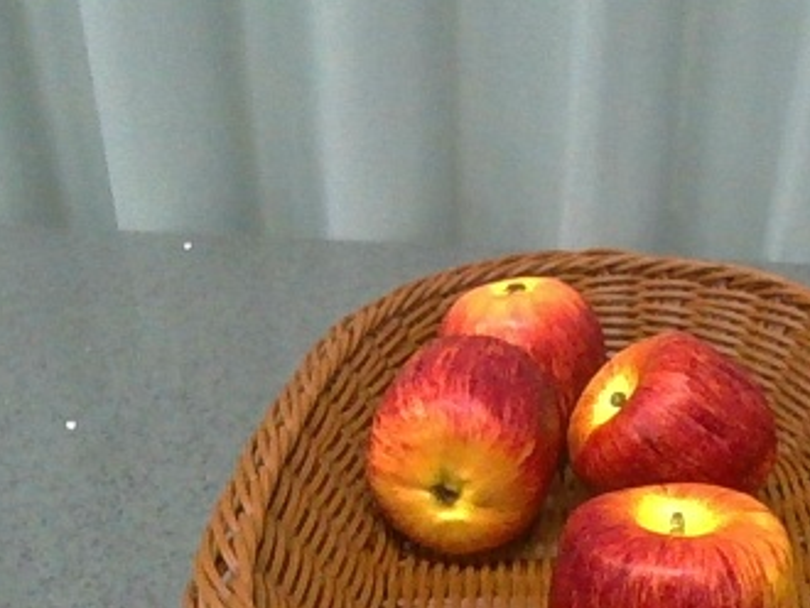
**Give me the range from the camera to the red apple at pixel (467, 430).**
30.9 cm

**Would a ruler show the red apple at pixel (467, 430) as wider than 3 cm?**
yes

